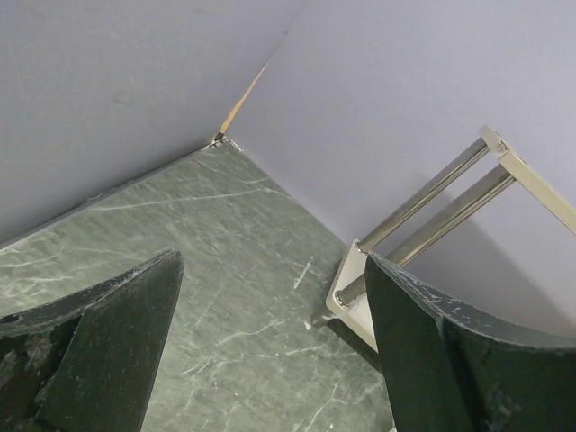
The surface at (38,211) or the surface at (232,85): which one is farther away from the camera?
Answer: The surface at (232,85)
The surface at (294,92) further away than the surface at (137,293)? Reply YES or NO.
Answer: YES
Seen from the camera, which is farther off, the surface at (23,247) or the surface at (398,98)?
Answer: The surface at (398,98)
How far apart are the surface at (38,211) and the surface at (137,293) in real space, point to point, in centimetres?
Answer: 35.8 cm
